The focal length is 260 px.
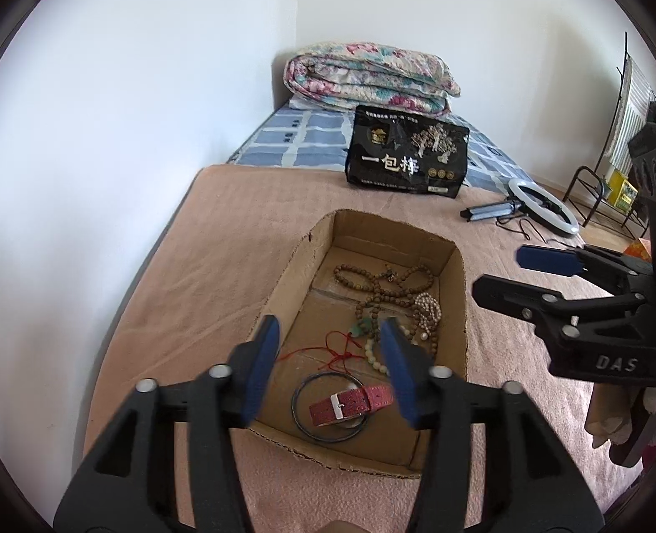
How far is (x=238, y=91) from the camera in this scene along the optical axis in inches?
22.11

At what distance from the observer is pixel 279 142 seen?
2.234ft

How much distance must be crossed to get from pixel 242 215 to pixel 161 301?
19.4 centimetres

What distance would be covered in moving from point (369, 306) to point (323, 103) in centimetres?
96.3

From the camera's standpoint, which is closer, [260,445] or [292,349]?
[260,445]

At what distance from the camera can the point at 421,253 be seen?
32.8cm

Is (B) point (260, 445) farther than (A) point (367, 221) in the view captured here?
No

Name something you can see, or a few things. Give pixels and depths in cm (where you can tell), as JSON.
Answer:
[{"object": "black snack bag", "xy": [406, 159], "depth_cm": 44.8}, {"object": "red watch strap", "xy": [351, 404], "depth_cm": 16.9}, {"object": "dark bangle", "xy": [300, 411]}, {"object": "metal rack", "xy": [610, 198]}, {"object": "shallow cardboard box", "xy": [294, 281], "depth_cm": 27.0}, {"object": "folded floral quilt", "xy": [369, 81], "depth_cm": 86.6}]

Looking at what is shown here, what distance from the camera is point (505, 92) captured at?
117.2 centimetres

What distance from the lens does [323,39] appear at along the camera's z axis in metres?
1.081

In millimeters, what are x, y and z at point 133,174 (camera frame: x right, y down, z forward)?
(-283, -131, 278)

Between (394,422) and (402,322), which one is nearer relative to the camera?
(394,422)

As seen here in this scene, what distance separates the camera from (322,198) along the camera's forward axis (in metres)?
0.452

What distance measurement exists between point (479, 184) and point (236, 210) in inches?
24.57

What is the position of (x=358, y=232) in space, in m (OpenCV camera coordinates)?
(0.041, -0.045, 0.343)

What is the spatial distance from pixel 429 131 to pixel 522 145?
1.784 meters

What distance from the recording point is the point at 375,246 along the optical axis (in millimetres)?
345

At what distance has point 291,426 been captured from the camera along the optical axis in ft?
0.670
